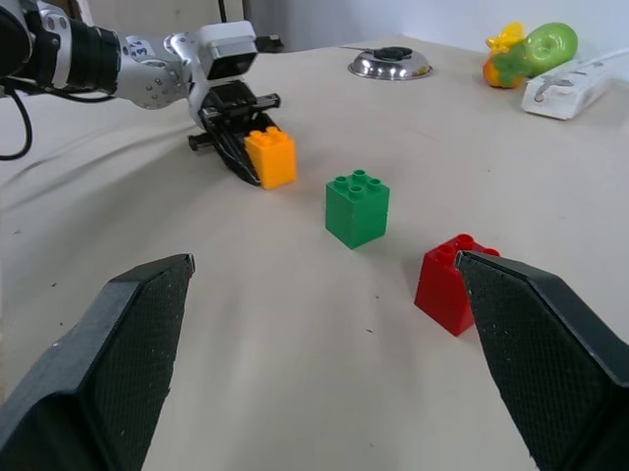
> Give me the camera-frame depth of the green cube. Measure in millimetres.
252 millimetres
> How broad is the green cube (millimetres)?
44 millimetres
